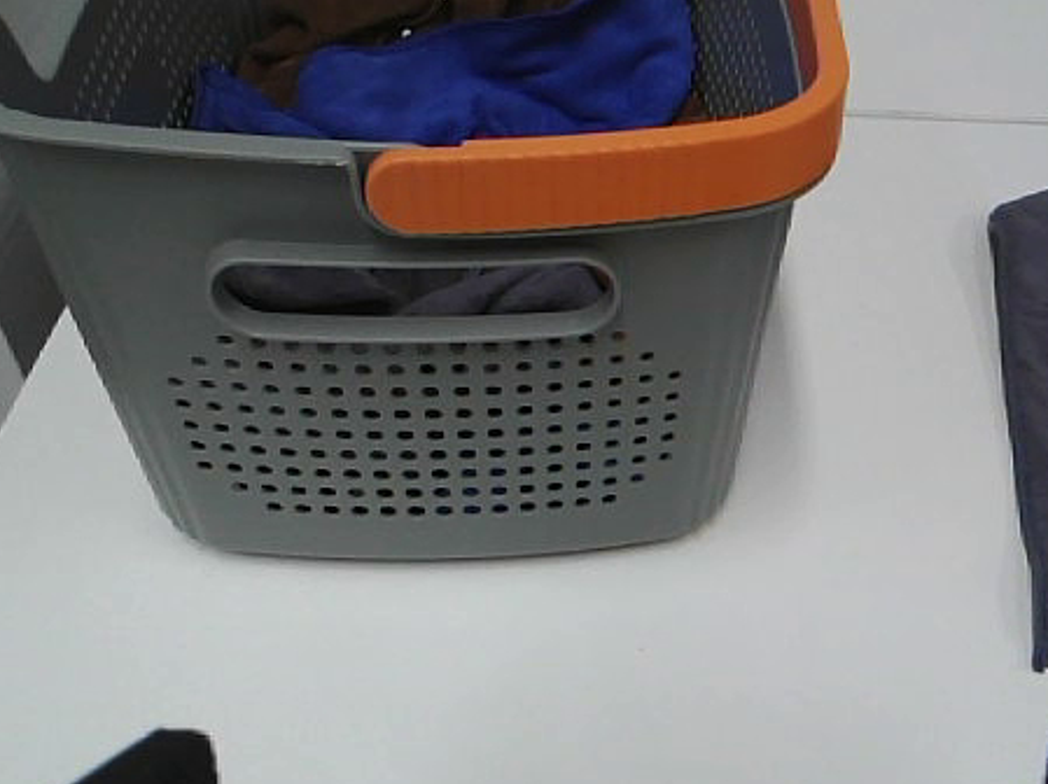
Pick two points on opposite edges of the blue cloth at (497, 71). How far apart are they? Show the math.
True size ~ 23.7 cm
Edge pixels: (197, 97), (694, 55)
Apparent size = sqrt((694 - 197)**2 + (97 - 55)**2) = 499 px
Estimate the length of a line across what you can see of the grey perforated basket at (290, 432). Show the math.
True size ~ 25.5 cm
Edge pixels: (16, 186), (733, 465)
Apparent size = sqrt((733 - 16)**2 + (465 - 186)**2) = 769 px
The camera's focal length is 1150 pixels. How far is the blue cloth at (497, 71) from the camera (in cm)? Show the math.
Depth = focal length * true size / apparent size = 1150 * 23.7 / 499 = 54.6 cm
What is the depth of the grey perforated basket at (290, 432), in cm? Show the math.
Depth = focal length * true size / apparent size = 1150 * 25.5 / 769 = 38.1 cm
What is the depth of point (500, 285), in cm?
36.1
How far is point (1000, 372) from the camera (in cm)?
55.4
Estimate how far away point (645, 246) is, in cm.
34.2
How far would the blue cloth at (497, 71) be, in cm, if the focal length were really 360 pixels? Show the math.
Depth = focal length * true size / apparent size = 360 * 23.7 / 499 = 17.1 cm
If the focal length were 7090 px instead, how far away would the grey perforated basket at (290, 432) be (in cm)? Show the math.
Depth = focal length * true size / apparent size = 7090 * 25.5 / 769 = 235.1 cm
